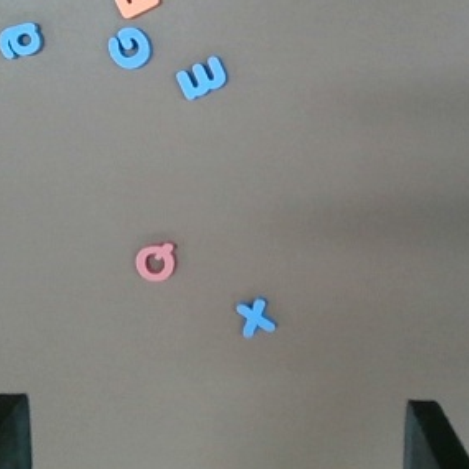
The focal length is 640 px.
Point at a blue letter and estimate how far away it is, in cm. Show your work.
Location: (196, 83)
Edges: (180, 88), (223, 68)
Apparent size = sqrt((223 - 180)^2 + (88 - 68)^2) = 47 px
Actual size ≈ 3.8 cm
Distance = focal length * actual size / apparent size = 640 * 3.8 / 47 = 51.7 cm
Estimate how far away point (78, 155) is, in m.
0.536
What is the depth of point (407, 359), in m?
0.574
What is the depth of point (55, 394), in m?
0.589
